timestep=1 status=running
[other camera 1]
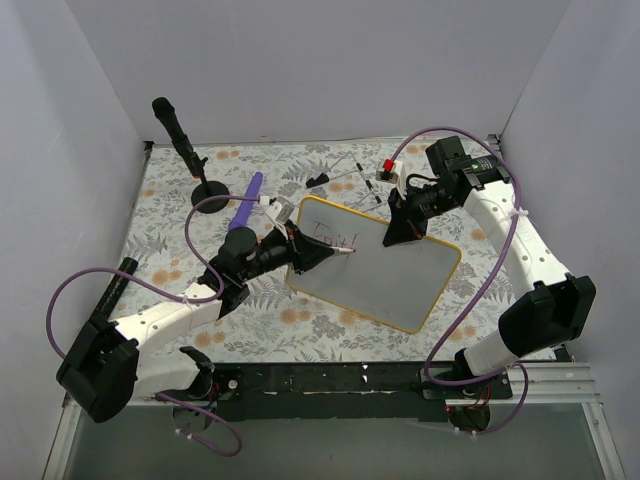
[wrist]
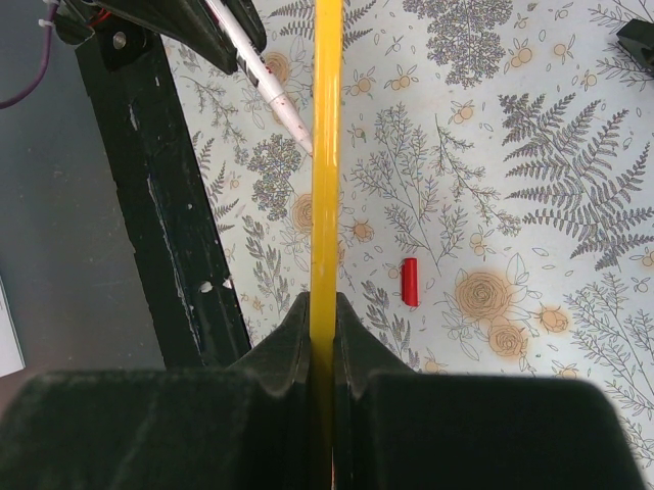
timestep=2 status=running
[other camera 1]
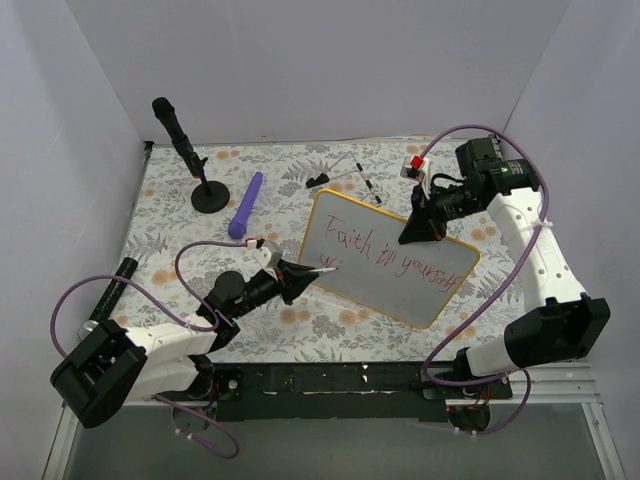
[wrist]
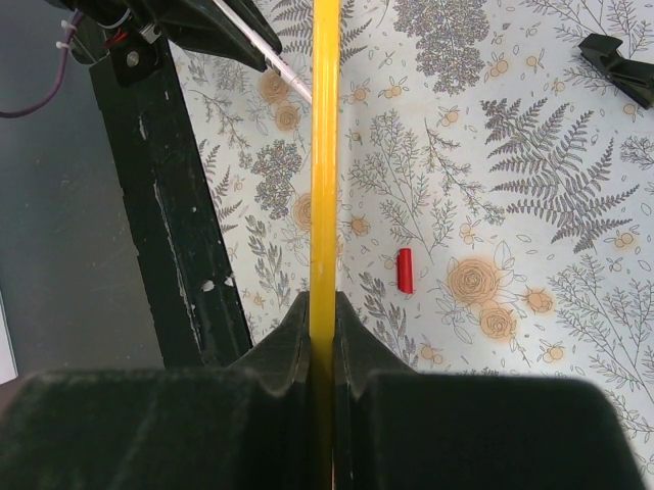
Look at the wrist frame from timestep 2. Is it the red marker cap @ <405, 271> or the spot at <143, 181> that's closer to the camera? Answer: the red marker cap @ <405, 271>
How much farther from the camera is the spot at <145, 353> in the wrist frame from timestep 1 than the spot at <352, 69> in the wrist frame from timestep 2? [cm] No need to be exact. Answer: 7 cm
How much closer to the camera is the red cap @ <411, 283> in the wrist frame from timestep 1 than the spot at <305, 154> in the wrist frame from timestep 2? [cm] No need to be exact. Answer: 7 cm
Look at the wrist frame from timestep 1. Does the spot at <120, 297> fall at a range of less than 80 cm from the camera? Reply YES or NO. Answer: YES
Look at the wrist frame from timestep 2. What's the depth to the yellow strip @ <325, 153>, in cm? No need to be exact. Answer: 9 cm
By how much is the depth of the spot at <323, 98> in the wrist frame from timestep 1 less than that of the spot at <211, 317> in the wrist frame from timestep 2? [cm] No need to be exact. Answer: 36 cm
